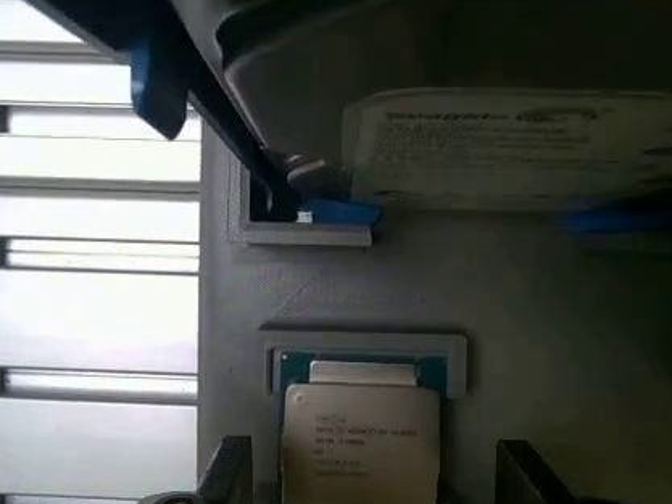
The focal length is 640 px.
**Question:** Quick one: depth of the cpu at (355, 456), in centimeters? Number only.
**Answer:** 16.8

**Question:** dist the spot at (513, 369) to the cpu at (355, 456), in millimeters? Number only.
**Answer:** 52

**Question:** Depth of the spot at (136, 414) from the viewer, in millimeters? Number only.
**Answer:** 188

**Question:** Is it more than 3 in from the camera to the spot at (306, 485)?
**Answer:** yes

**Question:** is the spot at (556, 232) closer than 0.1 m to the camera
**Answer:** no

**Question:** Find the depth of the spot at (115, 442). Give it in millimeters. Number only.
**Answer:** 189

